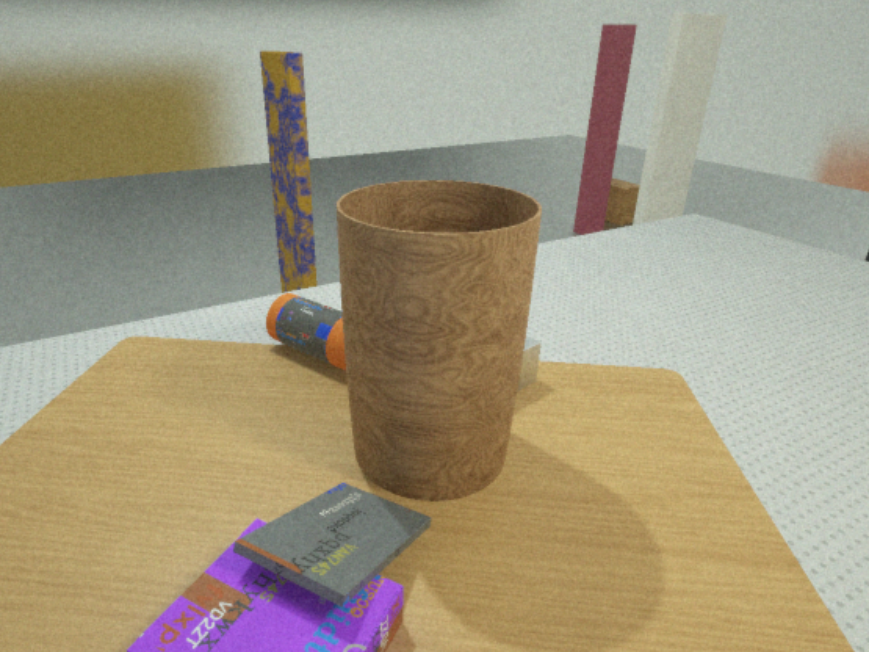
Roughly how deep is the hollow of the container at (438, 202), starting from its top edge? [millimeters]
192
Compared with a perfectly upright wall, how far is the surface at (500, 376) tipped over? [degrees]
2
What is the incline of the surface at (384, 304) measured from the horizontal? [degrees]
89
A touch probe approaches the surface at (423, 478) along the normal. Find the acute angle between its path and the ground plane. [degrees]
4
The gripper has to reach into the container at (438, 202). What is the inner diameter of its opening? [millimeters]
128
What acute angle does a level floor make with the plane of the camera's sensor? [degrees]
63
